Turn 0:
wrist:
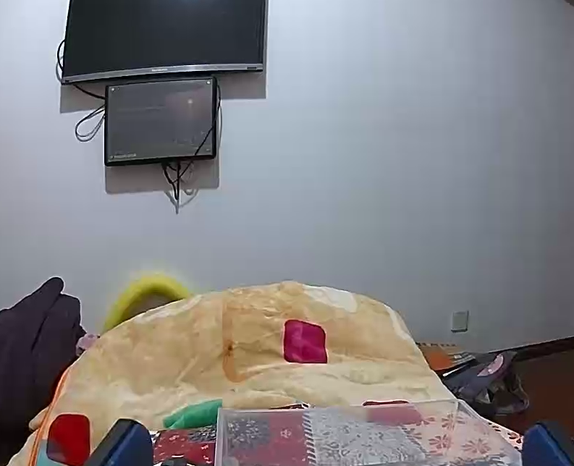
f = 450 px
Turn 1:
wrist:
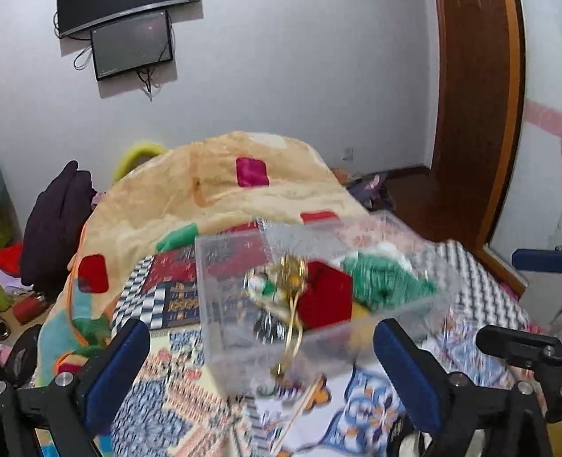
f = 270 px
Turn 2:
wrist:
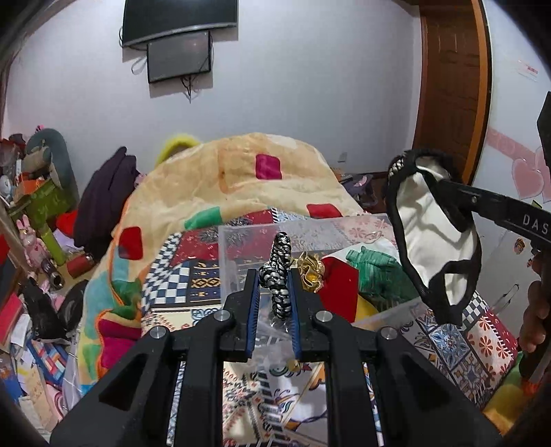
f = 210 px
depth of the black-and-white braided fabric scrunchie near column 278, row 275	0.13 m.
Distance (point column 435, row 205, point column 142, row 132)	1.51 m.
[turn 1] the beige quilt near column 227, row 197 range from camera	0.64 m.
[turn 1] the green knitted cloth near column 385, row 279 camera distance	0.27 m.
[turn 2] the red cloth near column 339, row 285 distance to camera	0.21 m.
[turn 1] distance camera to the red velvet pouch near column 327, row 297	0.25 m.
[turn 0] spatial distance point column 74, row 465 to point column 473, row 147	1.80 m.
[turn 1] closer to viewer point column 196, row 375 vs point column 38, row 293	Point column 196, row 375.
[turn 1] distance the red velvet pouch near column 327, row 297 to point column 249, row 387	0.11 m.
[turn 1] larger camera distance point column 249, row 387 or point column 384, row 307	Point column 384, row 307.
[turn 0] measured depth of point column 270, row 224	1.65 m.
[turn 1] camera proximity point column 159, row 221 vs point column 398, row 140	Point column 159, row 221.
